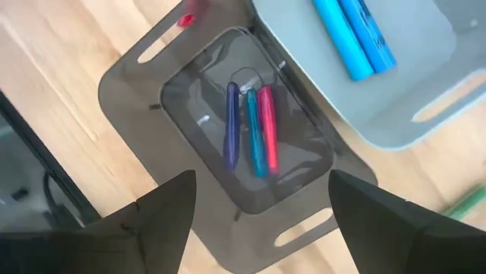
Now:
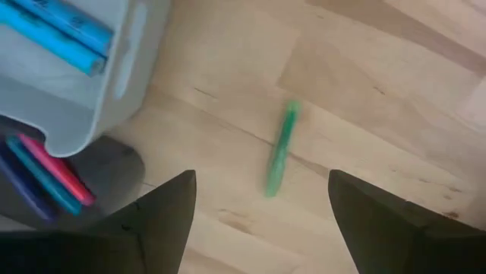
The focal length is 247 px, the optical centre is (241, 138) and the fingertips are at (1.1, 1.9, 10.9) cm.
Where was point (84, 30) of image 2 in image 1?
[382, 51]
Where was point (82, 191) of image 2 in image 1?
[276, 160]
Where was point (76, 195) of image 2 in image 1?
[270, 161]
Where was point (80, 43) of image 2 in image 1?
[367, 56]
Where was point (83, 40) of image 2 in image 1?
[375, 57]
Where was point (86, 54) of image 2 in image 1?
[368, 67]
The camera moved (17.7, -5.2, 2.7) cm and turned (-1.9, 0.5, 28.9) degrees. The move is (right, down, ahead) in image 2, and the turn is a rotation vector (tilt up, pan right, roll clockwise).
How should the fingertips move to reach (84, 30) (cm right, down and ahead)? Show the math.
Same point in image 1: (382, 51)
Lens distortion: small
Without the rotation = (382, 51) rotated by (1.9, -0.5, -28.9) degrees = (319, -15)
Disparity in x = 319 - 84 = 235 px
Pixels from centre = 319 - 241 = 78 px
Depth = (focal length · move right - pixels from centre · move ahead) / disparity = (247 · 17.7 - 78 · 2.7) / 235 = (4371.9 - 210.6) / 235 = 4161.3 / 235 = 17.7 cm
Right of the camera ≈ -11.4 cm
Down from the camera ≈ -7.8 cm
From the fingertips = (right, down, depth) - fingertips = (-11.4, -7.8, 17.7) - (1.1, 1.9, 10.9) = (-12.5, -9.7, 6.8) cm
Would closing now pinch that exact spot? no
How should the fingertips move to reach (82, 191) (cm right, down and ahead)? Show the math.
Same point in image 1: (276, 160)
Lens distortion: small
Without the rotation = (276, 160) rotated by (1.9, -0.5, -28.9) degrees = (278, 133)
Disparity in x = 278 - 82 = 196 px
Pixels from centre = 278 - 241 = 37 px
Depth = (focal length · move right - pixels from centre · move ahead) / disparity = (247 · 17.7 - 37 · 2.7) / 196 = (4371.9 - 99.9) / 196 = 4272 / 196 = 21.8 cm
Right of the camera ≈ -14.2 cm
Down from the camera ≈ 4.7 cm
From the fingertips = (right, down, depth) - fingertips = (-14.2, 4.7, 21.8) - (1.1, 1.9, 10.9) = (-15.3, 2.8, 10.9) cm
Would closing now pinch that exact spot? no
